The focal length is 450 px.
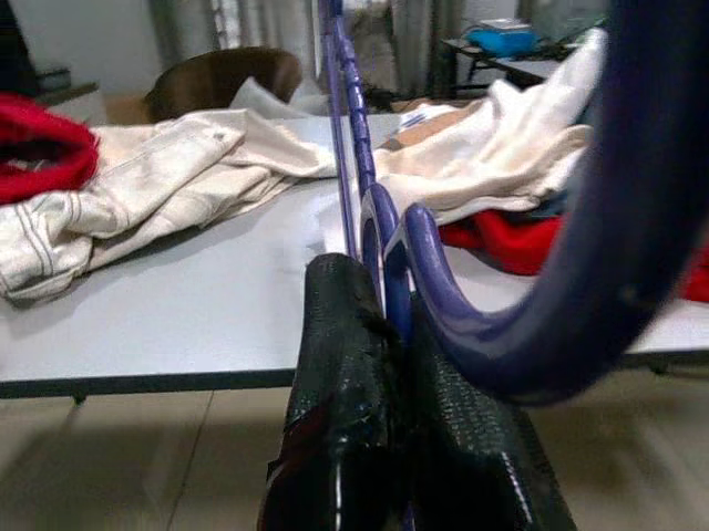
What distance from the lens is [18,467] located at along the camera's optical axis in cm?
96.3

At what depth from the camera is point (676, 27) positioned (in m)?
0.044

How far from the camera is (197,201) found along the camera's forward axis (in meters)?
0.415

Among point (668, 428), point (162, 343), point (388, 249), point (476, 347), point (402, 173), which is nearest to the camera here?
point (476, 347)

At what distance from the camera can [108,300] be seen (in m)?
0.335

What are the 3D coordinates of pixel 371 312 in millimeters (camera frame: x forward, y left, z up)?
(73, -3, -8)

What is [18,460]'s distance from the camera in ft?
3.197

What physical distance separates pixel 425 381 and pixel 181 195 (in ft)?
1.302

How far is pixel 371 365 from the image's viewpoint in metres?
0.062

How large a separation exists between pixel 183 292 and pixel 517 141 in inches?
12.09

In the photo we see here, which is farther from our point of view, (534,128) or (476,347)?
(534,128)

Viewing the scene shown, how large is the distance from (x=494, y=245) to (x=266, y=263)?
18.7 centimetres

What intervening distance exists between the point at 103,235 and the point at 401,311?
14.26 inches

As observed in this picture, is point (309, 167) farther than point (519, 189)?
Yes

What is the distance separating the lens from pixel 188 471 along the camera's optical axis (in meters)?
0.961

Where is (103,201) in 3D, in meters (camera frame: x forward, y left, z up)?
(0.383, 0.216, 0.052)

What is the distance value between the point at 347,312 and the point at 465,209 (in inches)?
12.28

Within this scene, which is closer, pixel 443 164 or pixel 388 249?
pixel 388 249

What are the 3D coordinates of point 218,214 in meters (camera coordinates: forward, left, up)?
(0.441, 0.134, 0.047)

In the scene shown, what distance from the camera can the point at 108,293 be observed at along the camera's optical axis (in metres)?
0.343

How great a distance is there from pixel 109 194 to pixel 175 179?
0.062 metres

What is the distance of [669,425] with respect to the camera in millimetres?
1016

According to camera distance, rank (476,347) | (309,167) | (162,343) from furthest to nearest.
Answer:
1. (309,167)
2. (162,343)
3. (476,347)
